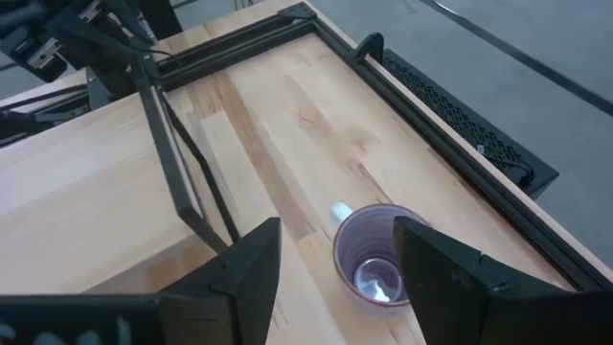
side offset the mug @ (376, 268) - Right by 6.5cm.
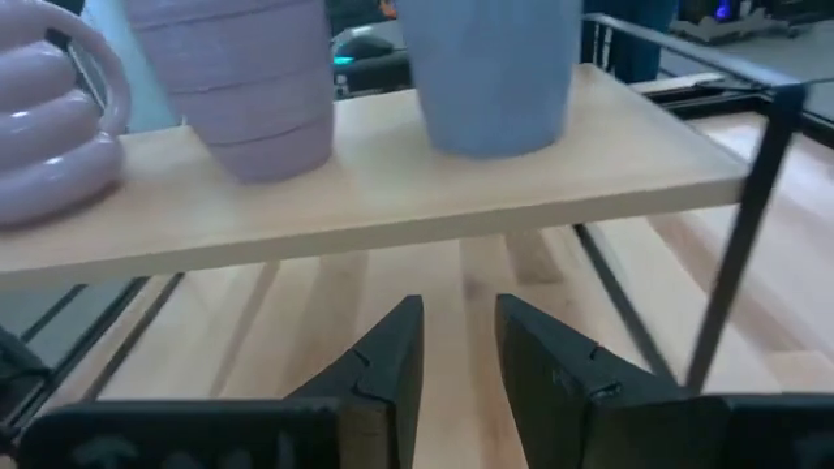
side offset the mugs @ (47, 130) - Left by 19.9cm.
